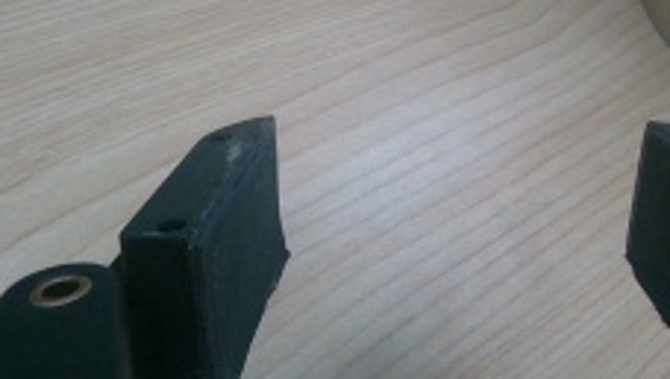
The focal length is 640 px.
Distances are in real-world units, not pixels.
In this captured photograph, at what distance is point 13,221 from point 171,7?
77 mm

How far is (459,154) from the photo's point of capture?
171mm

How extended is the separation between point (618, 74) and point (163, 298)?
17.0 cm

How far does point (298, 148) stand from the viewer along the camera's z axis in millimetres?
166

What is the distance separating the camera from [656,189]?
0.299 feet

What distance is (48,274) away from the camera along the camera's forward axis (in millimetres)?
74

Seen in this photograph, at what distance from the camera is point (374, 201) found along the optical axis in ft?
0.525

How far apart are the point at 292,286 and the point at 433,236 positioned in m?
0.036

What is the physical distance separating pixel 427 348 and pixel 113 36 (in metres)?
0.120

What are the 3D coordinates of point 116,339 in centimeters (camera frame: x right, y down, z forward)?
(-2.1, 1.4, 6.4)

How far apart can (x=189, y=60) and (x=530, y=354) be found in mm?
117

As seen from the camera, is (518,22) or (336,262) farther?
(518,22)

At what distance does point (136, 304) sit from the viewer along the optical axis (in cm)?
7.5

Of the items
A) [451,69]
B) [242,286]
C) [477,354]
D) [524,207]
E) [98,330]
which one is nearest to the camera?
[98,330]

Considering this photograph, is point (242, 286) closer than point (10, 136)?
Yes

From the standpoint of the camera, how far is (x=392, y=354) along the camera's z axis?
0.139 meters

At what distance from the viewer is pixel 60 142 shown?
0.161 metres

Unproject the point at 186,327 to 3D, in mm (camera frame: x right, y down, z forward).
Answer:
(-16, 15, 75)

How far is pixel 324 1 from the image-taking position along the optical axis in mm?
199

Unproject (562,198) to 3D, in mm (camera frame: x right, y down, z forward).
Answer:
(61, 2, 166)

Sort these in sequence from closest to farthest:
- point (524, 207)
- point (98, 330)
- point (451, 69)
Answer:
1. point (98, 330)
2. point (524, 207)
3. point (451, 69)

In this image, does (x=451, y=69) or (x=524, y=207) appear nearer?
(x=524, y=207)
